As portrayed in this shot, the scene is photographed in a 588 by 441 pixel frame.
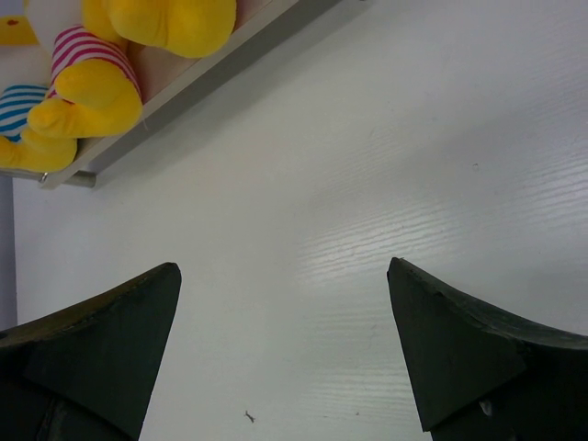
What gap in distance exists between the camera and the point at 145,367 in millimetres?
115

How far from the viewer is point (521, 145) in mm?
225

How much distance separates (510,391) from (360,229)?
0.724ft

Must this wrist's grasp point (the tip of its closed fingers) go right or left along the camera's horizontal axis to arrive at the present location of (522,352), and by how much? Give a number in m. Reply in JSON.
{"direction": "right", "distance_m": 0.045}

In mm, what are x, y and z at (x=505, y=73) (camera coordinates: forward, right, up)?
(233, 137, 98)

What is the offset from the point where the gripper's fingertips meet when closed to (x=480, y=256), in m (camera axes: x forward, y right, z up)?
(0.085, 0.125, -0.003)

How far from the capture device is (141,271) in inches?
17.71

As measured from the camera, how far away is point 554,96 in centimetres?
21.7

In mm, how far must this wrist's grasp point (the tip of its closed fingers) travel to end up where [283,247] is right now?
178

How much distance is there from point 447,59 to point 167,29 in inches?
7.94

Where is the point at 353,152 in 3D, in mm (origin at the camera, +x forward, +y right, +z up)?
(293, 47, 56)

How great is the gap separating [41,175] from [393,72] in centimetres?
46.2

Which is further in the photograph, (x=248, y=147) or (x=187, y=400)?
(x=187, y=400)

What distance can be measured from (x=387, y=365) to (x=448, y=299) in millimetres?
188

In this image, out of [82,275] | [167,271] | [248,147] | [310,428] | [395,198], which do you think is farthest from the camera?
[82,275]

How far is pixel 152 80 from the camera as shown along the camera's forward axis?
34.7 centimetres

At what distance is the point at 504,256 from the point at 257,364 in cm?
22.7

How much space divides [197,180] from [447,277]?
0.909 ft

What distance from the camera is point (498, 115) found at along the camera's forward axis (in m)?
0.234

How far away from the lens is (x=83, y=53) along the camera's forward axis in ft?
0.996

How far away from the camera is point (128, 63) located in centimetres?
33.2

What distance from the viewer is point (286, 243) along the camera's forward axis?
12.81 inches

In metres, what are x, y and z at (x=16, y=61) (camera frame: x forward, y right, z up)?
(0.389, -0.303, 0.176)

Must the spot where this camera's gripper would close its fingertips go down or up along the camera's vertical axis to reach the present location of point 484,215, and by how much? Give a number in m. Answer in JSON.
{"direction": "up", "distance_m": 0.024}

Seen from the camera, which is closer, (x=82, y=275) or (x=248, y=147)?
(x=248, y=147)

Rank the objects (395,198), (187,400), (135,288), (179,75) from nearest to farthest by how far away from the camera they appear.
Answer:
(135,288) → (395,198) → (179,75) → (187,400)

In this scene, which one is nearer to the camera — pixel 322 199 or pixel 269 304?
pixel 322 199
